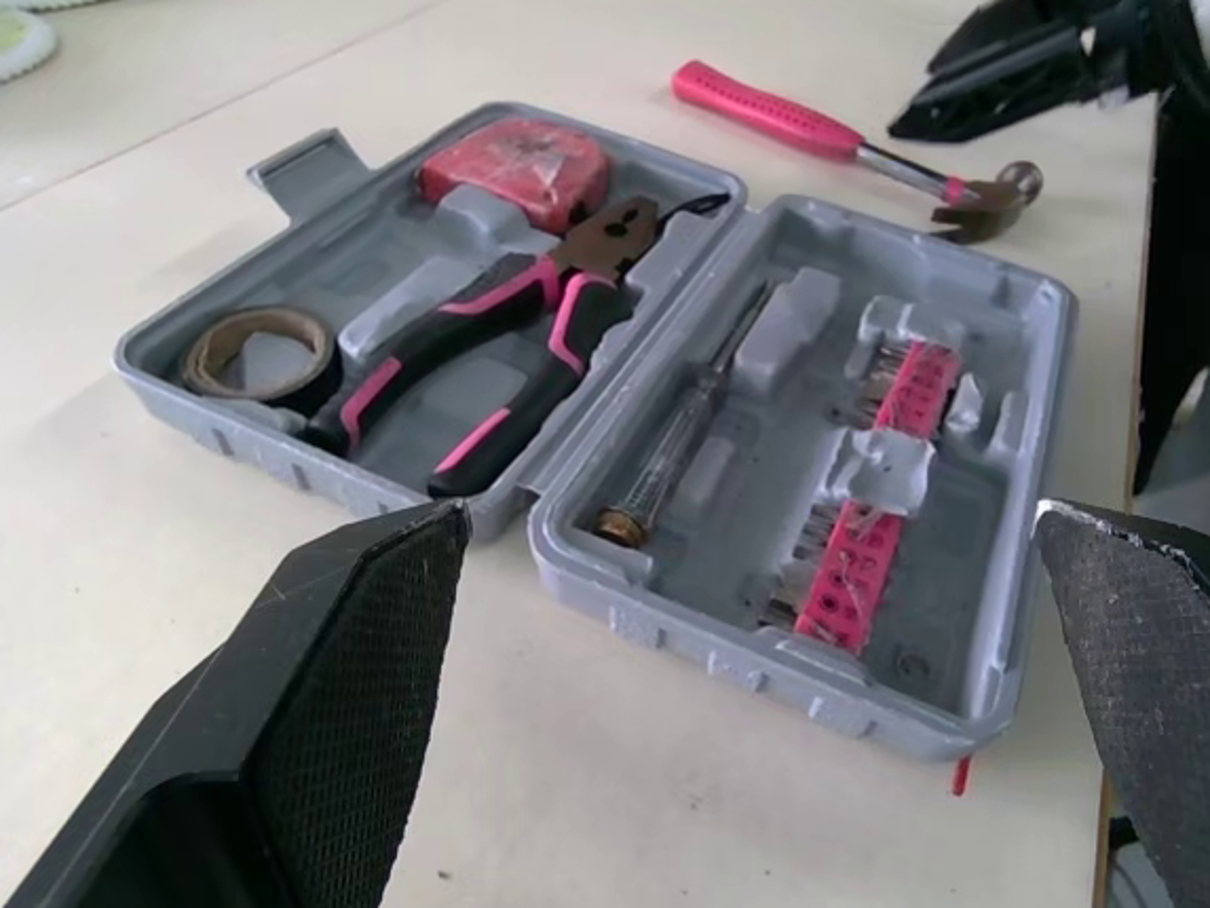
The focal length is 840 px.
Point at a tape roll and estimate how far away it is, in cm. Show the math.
Location: (218, 347)
Opposite edges: (194, 342), (340, 370)
Size in the image = sqrt((340 - 194)**2 + (370 - 342)**2) = 149 px
Real size ~ 4.1 cm
Distance from the camera = focal length * real size / size in the image = 840 * 4.1 / 149 = 23.1 cm
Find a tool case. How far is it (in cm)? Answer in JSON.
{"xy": [860, 284], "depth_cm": 31.1}
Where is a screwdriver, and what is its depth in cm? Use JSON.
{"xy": [626, 522], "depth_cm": 21.2}
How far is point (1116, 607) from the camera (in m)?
0.09
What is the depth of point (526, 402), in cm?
23.3
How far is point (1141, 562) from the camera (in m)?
0.08
